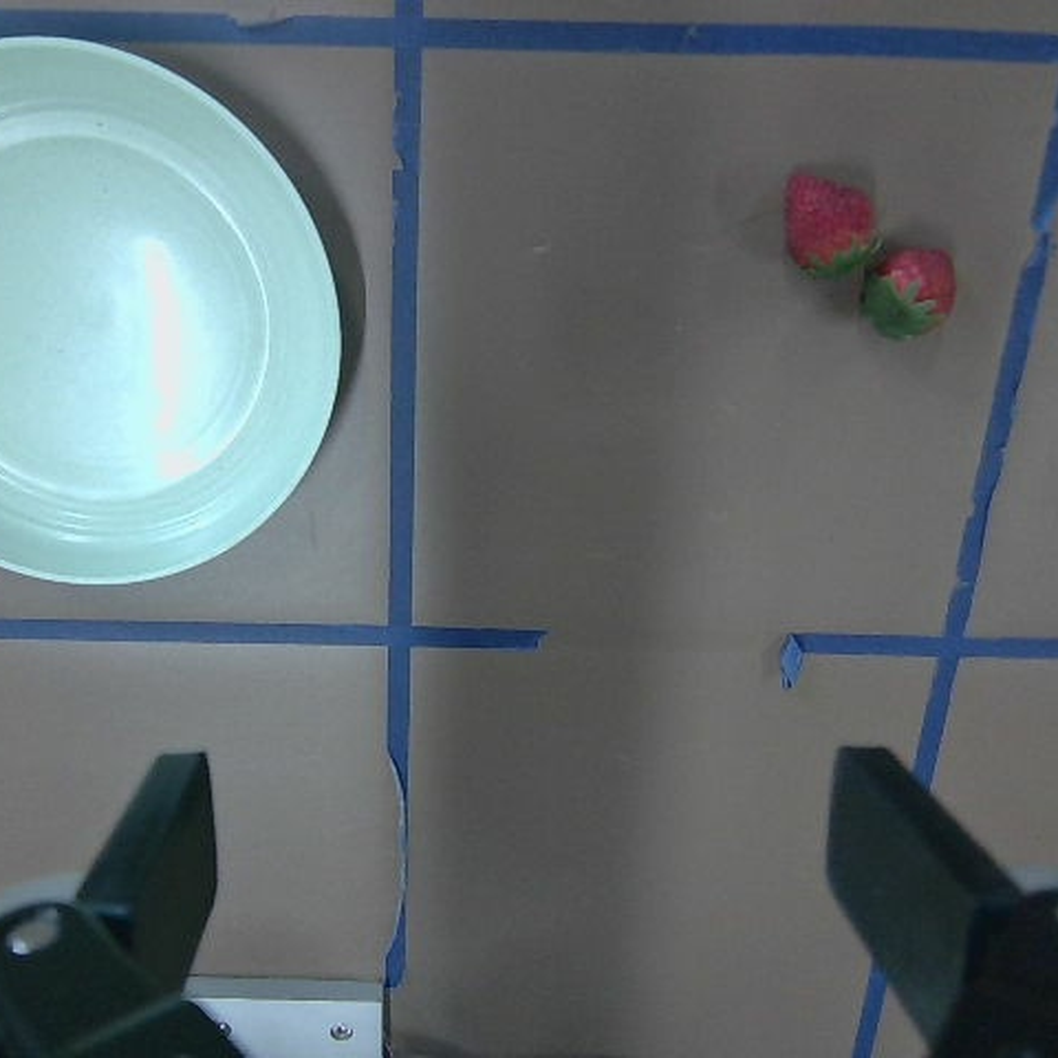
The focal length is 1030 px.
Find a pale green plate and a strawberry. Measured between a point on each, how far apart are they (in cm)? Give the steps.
Pale green plate: at (67, 309), depth ≈ 39.3 cm
Strawberry: at (832, 230), depth ≈ 36.2 cm
Offset in the image plane ≈ 28.1 cm
Depth offset = 39.3 - 36.2 = 3.1 cm
Distance = √(offset in the image plane² + depth offset²) = √(28.1² + 3.1²) = 28.3 cm
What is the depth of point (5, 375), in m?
0.401
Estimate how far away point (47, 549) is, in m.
0.413
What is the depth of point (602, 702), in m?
0.457
